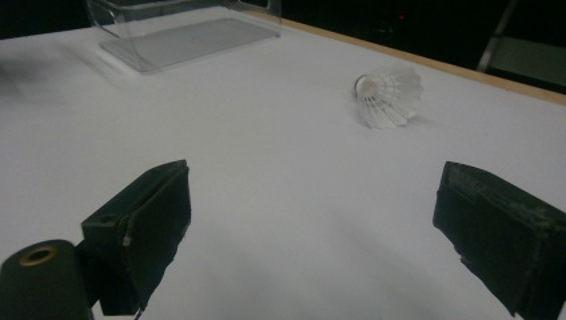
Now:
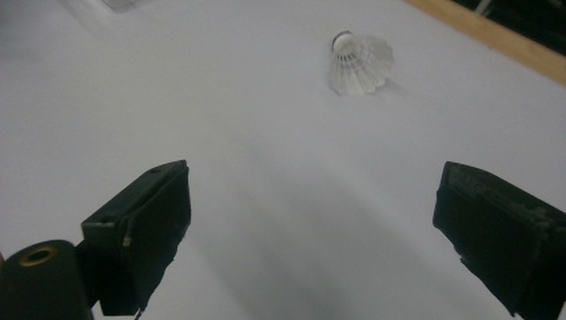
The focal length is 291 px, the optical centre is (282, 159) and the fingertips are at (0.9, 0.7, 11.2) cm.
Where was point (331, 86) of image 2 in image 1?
[360, 120]
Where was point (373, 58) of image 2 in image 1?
[398, 93]
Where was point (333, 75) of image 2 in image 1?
[360, 112]
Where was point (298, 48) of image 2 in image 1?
[321, 94]
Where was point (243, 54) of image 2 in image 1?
[267, 99]
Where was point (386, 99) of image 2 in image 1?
[419, 130]
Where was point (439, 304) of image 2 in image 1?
out of view
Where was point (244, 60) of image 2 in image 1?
[269, 104]
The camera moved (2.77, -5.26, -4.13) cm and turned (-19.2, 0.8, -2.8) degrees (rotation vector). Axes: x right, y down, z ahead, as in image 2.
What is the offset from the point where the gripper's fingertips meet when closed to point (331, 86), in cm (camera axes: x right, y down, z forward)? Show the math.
In image 1: (360, 120)
Lens distortion: small
Corrected for the turn = (360, 120) rotated by (19.2, -0.8, 2.8) degrees = (368, 17)
Parallax in y = 17 − 86 = -69 px
Pixels from centre = 17 − 159 = -142 px
Depth = (focal length × move down − pixels from centre × move ahead) ÷ parallax = (291 × (-5.26) − (-142) × (-4.13)) ÷ (-69) = (-1530.66 − 586.46) ÷ (-69) = -2117.12 ÷ (-69) = 30.7 cm
Right of the camera = (x − centre x) × depth ÷ focal length = (331 − 282) × 30.7 ÷ 291 = 5.2 cm
Down from the camera = (y − centre y) × depth ÷ focal length = (86 − 159) × 30.7 ÷ 291 = -7.7 cm
Offset = (right, down, depth) − fingertips = (5.2, -7.7, 30.7) − (0.9, 0.7, 11.2) = (4.3, -8.4, 19.5) cm
Between the fingers? no
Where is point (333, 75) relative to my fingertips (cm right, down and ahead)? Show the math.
In image 1: (360, 112)
Lens distortion: small
Corrected for the turn = (360, 112) rotated by (19.2, -0.8, 2.8) degrees = (370, 7)
Parallax in y = 7 − 75 = -68 px
Pixels from centre = 7 − 159 = -152 px
Depth = (focal length × move down − pixels from centre × move ahead) ÷ parallax = (291 × (-5.26) − (-152) × (-4.13)) ÷ (-68) = (-1530.66 − 627.76) ÷ (-68) = -2158.42 ÷ (-68) = 31.7 cm
Right of the camera = (x − centre x) × depth ÷ focal length = (333 − 282) × 31.7 ÷ 291 = 5.6 cm
Down from the camera = (y − centre y) × depth ÷ focal length = (75 − 159) × 31.7 ÷ 291 = -9.2 cm
Offset = (right, down, depth) − fingertips = (5.6, -9.2, 31.7) − (0.9, 0.7, 11.2) = (4.7, -9.9, 20.5) cm
Between the fingers? no
